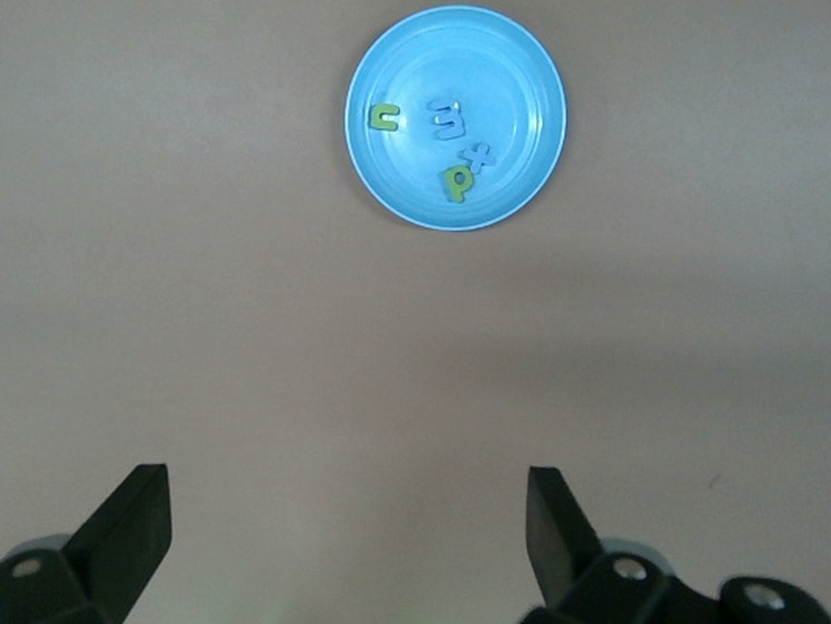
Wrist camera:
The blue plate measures 8 inches across.
